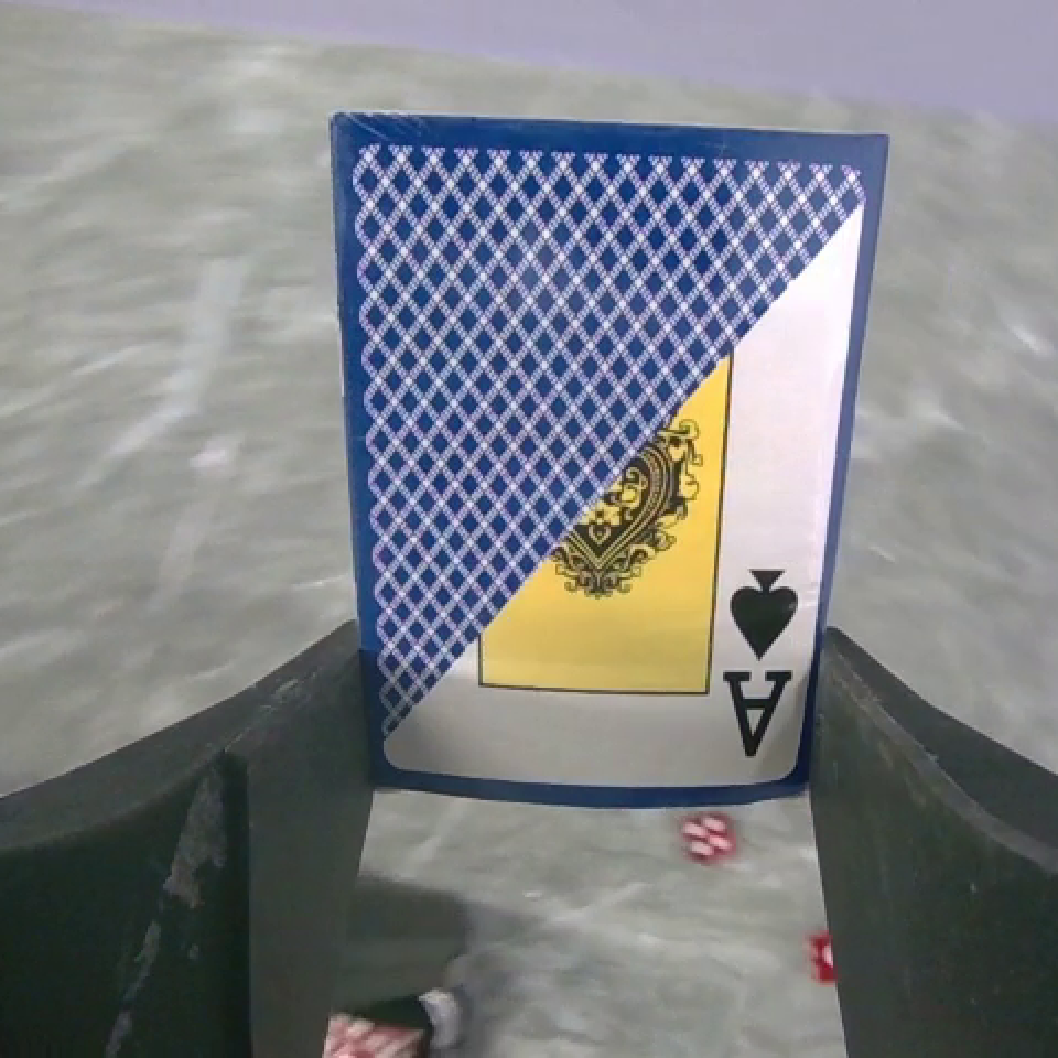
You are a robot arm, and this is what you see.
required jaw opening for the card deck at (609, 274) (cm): 6.2
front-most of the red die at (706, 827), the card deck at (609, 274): card deck
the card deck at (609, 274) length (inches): 3.5
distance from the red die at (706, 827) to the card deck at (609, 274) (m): 0.335
